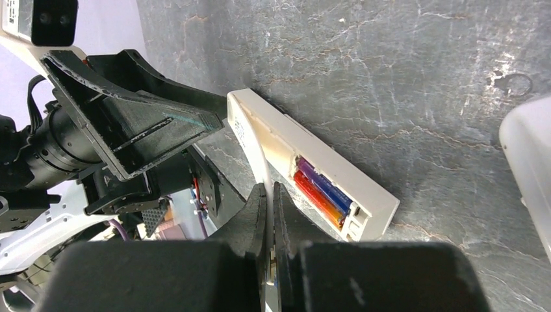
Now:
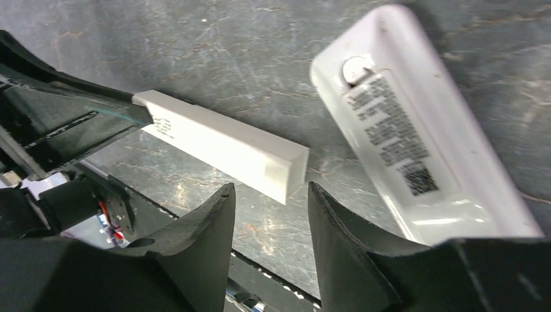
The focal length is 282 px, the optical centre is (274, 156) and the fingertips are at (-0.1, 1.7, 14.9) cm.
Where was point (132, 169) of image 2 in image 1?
[227, 158]
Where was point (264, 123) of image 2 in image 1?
[393, 161]
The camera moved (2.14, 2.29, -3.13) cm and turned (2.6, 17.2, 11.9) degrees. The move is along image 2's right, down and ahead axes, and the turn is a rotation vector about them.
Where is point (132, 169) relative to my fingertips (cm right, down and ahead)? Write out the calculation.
In image 1: (227, 158)
Lens distortion: small
Without the rotation = (227, 158) rotated by (-2.6, -17.2, -11.9) degrees = (136, 192)
Shift in y = 192 - 169 = 23 px
Pixels from centre = 192 - 156 = 36 px
Depth = (focal length * move down - pixels from centre * move ahead) / shift = (282 * 2.29 - 36 * (-3.13)) / 23 = (645.78 - (-112.68)) / 23 = 758.46 / 23 = 33.0 cm
Right of the camera = (x - centre x) * depth / focal length = (132 - 274) * 33.0 / 282 = -16.6 cm
Down from the camera = (y - centre y) * depth / focal length = (169 - 156) * 33.0 / 282 = 1.5 cm
From the fingertips = (right, down, depth) - fingertips = (-16.6, 1.5, 33.0) - (-0.1, 1.7, 14.9) = (-16.5, -0.2, 18.1) cm
Between the fingers? no
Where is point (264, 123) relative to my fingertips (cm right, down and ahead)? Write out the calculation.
In image 1: (393, 161)
Lens distortion: small
Without the rotation = (393, 161) rotated by (-2.6, -17.2, -11.9) degrees = (302, 159)
Shift in x = 302 - 264 = 38 px
Pixels from centre = 302 - 274 = 28 px
Depth = (focal length * move right - pixels from centre * move ahead) / shift = (282 * 2.14 - 28 * (-3.13)) / 38 = (603.48 - (-87.64)) / 38 = 691.12 / 38 = 18.2 cm
Right of the camera = (x - centre x) * depth / focal length = (264 - 274) * 18.2 / 282 = -0.6 cm
Down from the camera = (y - centre y) * depth / focal length = (123 - 156) * 18.2 / 282 = -2.1 cm
From the fingertips = (right, down, depth) - fingertips = (-0.6, -2.1, 18.2) - (-0.1, 1.7, 14.9) = (-0.5, -3.8, 3.3) cm
Between the fingers? no
